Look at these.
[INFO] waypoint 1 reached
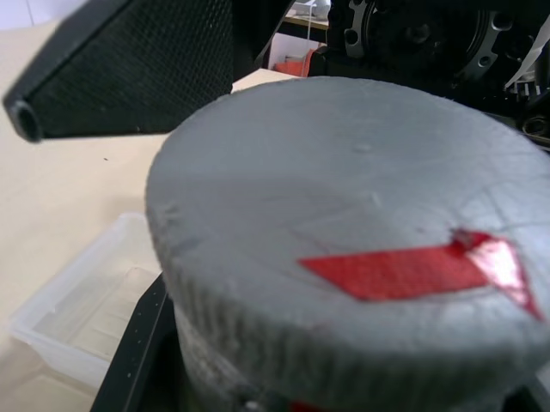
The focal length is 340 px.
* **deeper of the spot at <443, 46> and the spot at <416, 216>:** The spot at <443, 46>
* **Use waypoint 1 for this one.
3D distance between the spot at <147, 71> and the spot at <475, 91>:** 104 mm
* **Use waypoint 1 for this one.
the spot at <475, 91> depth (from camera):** 112 mm
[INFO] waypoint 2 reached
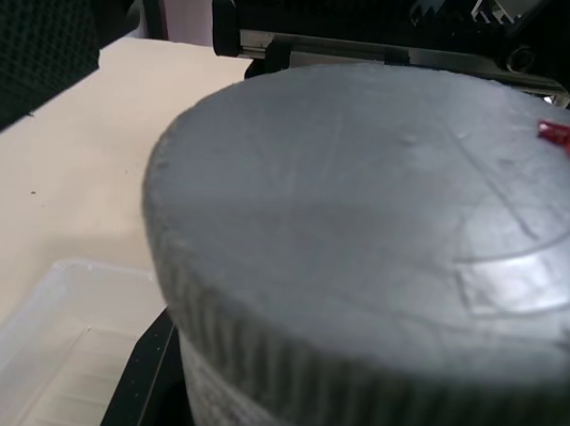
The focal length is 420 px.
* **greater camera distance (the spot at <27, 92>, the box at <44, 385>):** The box at <44, 385>
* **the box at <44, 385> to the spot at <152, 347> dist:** 190 mm
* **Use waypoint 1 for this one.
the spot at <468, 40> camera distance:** 107 mm
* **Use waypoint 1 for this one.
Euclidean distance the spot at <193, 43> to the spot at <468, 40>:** 89 mm
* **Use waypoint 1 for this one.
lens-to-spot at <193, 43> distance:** 70 mm
